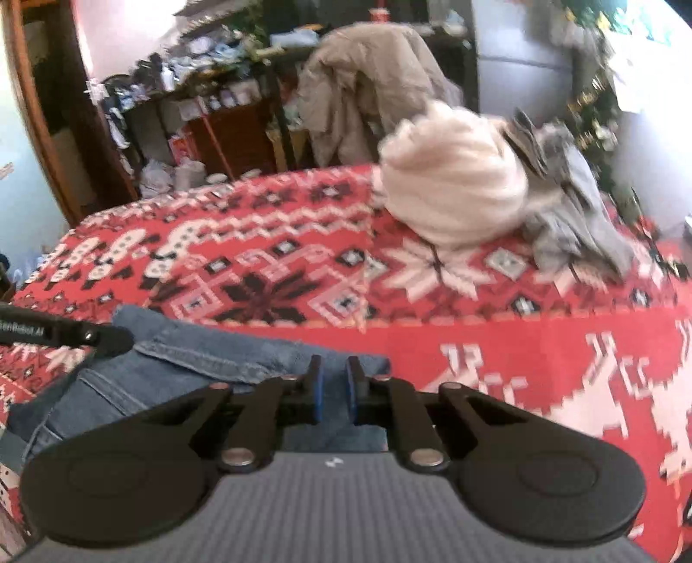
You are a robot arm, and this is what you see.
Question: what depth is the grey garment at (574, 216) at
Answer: 23.8 centimetres

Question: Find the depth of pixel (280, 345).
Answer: 18.4 centimetres

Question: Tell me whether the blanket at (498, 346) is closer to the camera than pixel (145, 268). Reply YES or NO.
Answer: YES

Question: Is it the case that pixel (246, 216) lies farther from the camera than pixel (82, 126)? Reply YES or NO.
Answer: NO

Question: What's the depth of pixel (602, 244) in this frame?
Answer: 21.3 centimetres

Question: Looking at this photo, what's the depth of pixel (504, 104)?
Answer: 114.5 centimetres

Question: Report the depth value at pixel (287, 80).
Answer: 156.2 centimetres

